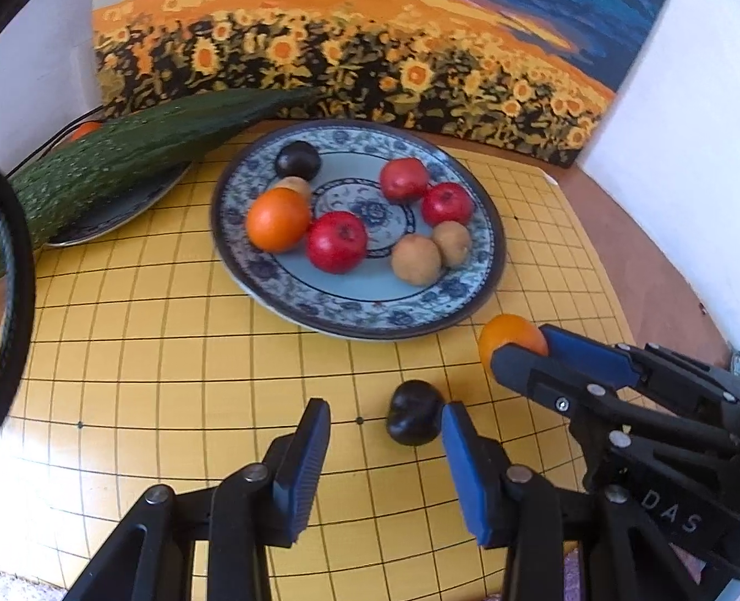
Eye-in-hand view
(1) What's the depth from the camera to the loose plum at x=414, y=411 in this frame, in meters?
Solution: 0.129
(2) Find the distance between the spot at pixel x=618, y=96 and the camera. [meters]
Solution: 0.252
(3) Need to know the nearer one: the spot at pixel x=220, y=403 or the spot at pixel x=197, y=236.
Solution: spot at pixel x=220, y=403
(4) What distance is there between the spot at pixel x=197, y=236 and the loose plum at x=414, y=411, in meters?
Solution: 0.151
